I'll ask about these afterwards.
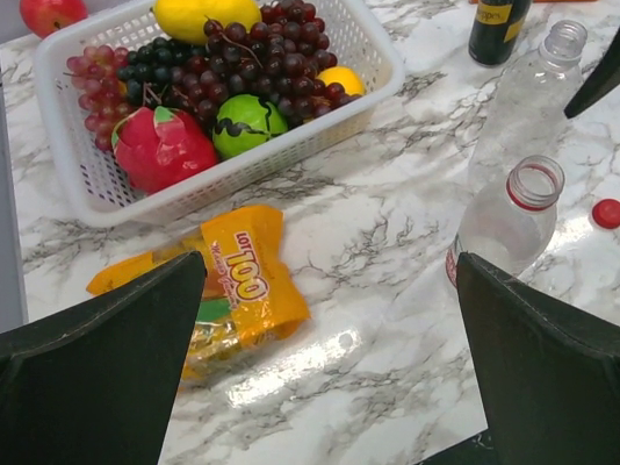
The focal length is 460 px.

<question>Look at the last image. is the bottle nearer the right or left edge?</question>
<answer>Right</answer>
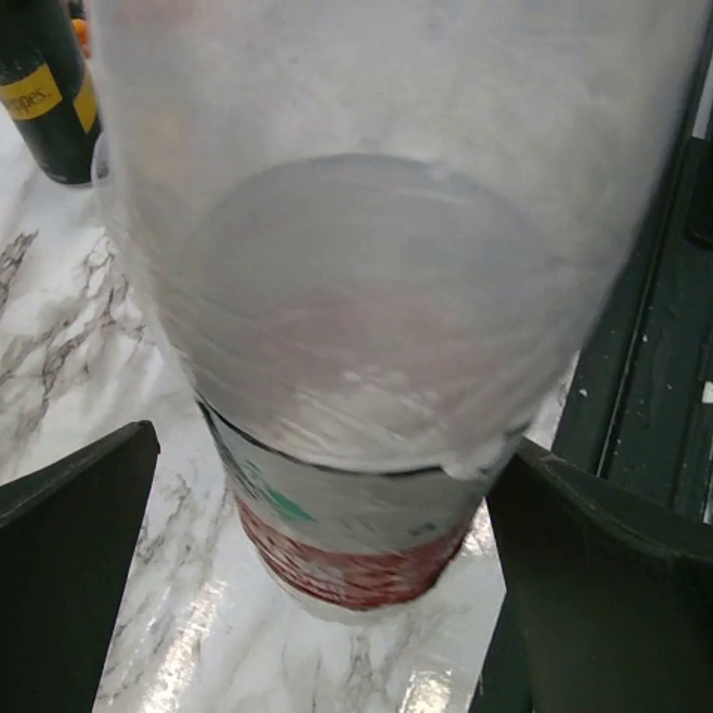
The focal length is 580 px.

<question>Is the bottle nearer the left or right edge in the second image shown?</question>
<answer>Left</answer>
